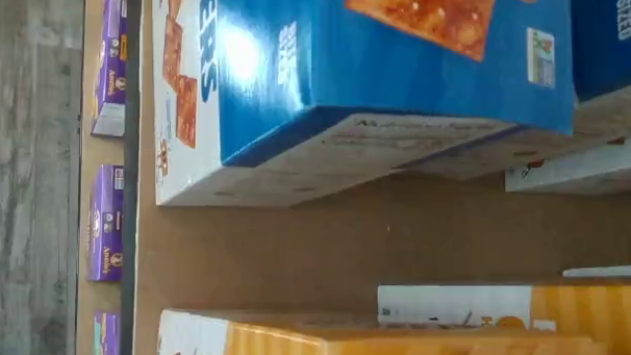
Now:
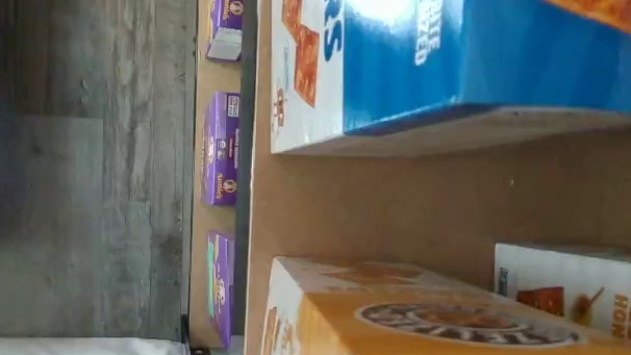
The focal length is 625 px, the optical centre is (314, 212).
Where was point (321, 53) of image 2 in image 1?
[199, 96]
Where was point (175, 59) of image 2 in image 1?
[58, 137]
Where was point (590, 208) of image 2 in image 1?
[460, 251]
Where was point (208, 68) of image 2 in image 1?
[93, 144]
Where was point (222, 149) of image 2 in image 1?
[108, 222]
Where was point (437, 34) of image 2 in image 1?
[294, 54]
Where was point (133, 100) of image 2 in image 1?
[13, 179]
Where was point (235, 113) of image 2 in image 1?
[122, 185]
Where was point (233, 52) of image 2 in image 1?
[119, 128]
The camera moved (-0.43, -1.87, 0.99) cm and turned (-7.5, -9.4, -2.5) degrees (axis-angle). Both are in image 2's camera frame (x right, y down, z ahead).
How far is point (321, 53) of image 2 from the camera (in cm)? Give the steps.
In image 1: (199, 96)
Lens distortion: small
With the camera's turn undone = (199, 96) rotated by (7.5, 9.4, 2.5) degrees = (308, 8)
Shift in y = 8 − 53 = -45 px
Pixels from centre = 8 − 212 = -204 px
Depth = (focal length × move down − pixels from centre × move ahead) ÷ shift = (625 × (-1.87) − (-204) × 0.99) ÷ (-45) = (-1168.75 − (-201.96)) ÷ (-45) = -966.79 ÷ (-45) = 21.5 cm
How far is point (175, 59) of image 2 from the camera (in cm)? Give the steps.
In image 1: (58, 137)
Lens distortion: small
With the camera's turn undone = (58, 137) rotated by (7.5, 9.4, 2.5) degrees = (172, 49)
Shift in y = 49 − 59 = -10 px
Pixels from centre = 49 − 212 = -163 px
Depth = (focal length × move down − pixels from centre × move ahead) ÷ shift = (625 × (-1.87) − (-163) × 0.99) ÷ (-10) = (-1168.75 − (-161.37)) ÷ (-10) = -1007.38 ÷ (-10) = 100.7 cm
